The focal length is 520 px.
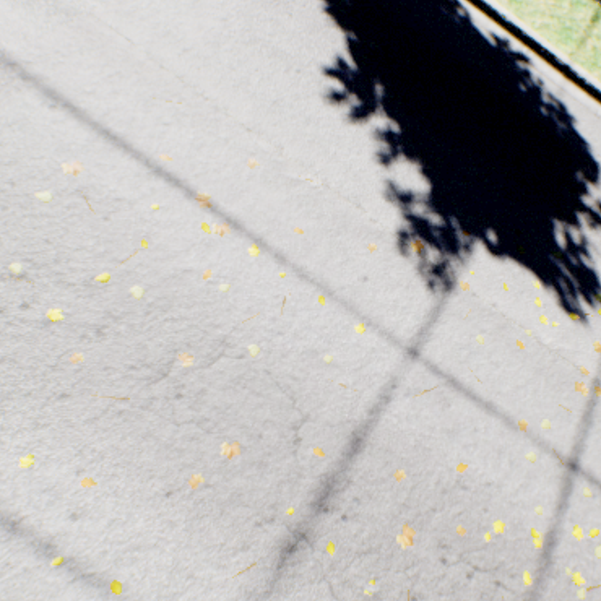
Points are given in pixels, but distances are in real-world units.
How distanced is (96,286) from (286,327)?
1448mm

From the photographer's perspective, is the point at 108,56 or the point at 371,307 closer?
the point at 371,307

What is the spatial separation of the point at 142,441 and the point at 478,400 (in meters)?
2.78

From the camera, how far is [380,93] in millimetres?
5976

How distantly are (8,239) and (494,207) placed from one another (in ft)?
15.0

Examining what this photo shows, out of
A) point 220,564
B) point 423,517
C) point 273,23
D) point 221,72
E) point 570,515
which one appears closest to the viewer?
point 220,564

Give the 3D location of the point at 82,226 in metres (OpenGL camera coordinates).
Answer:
(-1.65, 0.54, -4.25)

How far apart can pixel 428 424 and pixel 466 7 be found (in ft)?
20.0

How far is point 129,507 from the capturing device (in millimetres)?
3384

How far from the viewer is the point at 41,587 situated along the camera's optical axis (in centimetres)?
308

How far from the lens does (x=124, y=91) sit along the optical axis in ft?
16.4

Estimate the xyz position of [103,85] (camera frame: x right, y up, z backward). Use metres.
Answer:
(-1.70, 1.87, -4.96)

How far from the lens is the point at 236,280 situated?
4.37m

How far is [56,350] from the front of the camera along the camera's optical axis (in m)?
3.75

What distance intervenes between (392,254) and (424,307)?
608mm

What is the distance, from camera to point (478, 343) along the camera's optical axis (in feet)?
15.5

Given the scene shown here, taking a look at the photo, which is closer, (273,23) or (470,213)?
(470,213)

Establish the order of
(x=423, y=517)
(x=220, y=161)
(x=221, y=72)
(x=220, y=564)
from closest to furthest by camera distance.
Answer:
(x=220, y=564) → (x=423, y=517) → (x=220, y=161) → (x=221, y=72)

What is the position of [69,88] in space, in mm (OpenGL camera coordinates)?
(-1945, 1783, -4841)

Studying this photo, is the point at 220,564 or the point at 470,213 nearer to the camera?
the point at 220,564

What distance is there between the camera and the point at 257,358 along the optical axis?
4098 millimetres

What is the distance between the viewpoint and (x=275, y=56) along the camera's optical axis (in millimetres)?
5765

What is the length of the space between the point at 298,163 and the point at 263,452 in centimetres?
280
